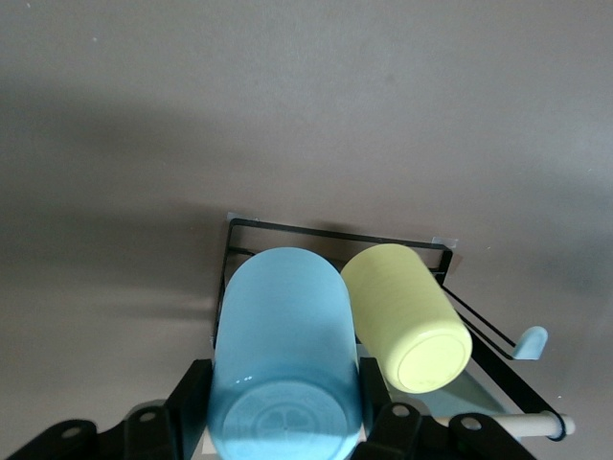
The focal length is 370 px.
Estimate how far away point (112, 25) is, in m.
0.257
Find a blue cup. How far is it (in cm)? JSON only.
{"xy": [284, 355], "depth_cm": 12.9}
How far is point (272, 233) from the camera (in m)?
0.342
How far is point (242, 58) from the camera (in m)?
0.285
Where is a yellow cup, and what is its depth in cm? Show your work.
Location: (408, 316)
Endpoints: (360, 252), (446, 384)
Apparent span = √((446 - 360)² + (384 - 252)²) = 158 px
Physical span ≈ 10.7 cm
Depth = focal length · physical span / apparent span = 370 · 10.7 / 158 = 25.1 cm
